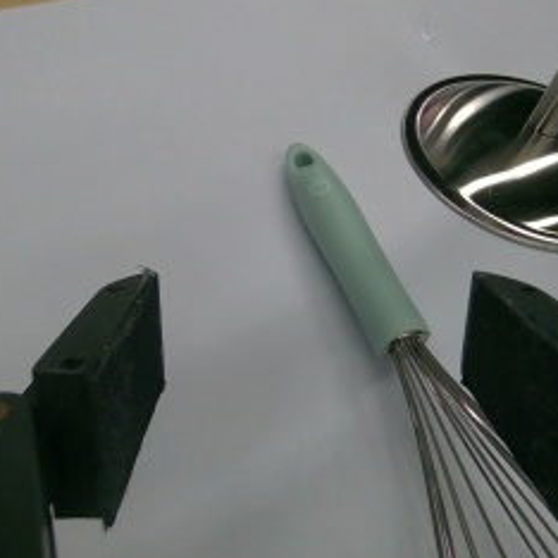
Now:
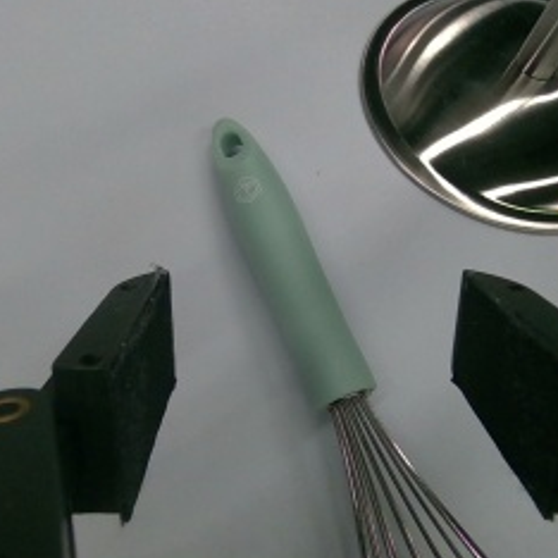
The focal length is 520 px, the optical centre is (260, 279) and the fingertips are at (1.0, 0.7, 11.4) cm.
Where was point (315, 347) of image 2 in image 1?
[375, 298]
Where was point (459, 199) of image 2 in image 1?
[489, 221]
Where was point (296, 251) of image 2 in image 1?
[358, 230]
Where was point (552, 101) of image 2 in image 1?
out of view
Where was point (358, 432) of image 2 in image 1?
[417, 377]
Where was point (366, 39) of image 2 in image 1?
[405, 107]
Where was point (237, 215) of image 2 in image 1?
[308, 206]
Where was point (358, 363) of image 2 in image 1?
[412, 310]
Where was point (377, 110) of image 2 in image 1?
[418, 154]
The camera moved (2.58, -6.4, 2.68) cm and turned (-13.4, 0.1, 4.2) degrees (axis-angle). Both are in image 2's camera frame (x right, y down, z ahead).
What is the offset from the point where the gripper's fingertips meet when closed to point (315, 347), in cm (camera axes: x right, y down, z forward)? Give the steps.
Match in image 1: (375, 298)
Lens distortion: small
With the camera's turn undone = (375, 298) rotated by (13.4, -0.1, -4.2) degrees = (373, 166)
Disparity in y = 166 - 347 = -181 px
Pixels from centre = 166 - 279 = -113 px
Depth = (focal length * move down - pixels from centre * move ahead) / disparity = (520 * (-6.4) - (-113) * 2.68) / (-181) = (-3328 - (-302.84)) / (-181) = -3025.16 / (-181) = 16.7 cm
Right of the camera = (x - centre x) * depth / focal length = (315 - 260) * 16.7 / 520 = 1.8 cm
Down from the camera = (y - centre y) * depth / focal length = (347 - 279) * 16.7 / 520 = 2.2 cm
Offset = (right, down, depth) - fingertips = (1.8, 2.2, 16.7) - (1.0, 0.7, 11.4) = (0.8, 1.5, 5.3) cm
Would closing now pinch that exact spot? no
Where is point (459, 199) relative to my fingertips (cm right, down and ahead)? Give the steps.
Match in image 1: (489, 221)
Lens distortion: small
With the camera's turn undone = (489, 221) rotated by (13.4, -0.1, -4.2) degrees = (492, 74)
Disparity in y = 74 - 199 = -125 px
Pixels from centre = 74 - 279 = -205 px
Depth = (focal length * move down - pixels from centre * move ahead) / disparity = (520 * (-6.4) - (-205) * 2.68) / (-125) = (-3328 - (-549.4)) / (-125) = -2778.6 / (-125) = 22.2 cm
Right of the camera = (x - centre x) * depth / focal length = (459 - 260) * 22.2 / 520 = 8.5 cm
Down from the camera = (y - centre y) * depth / focal length = (199 - 279) * 22.2 / 520 = -3.4 cm
Offset = (right, down, depth) - fingertips = (8.5, -3.4, 22.2) - (1.0, 0.7, 11.4) = (7.5, -4.1, 10.8) cm
Would closing now pinch that exact spot? no
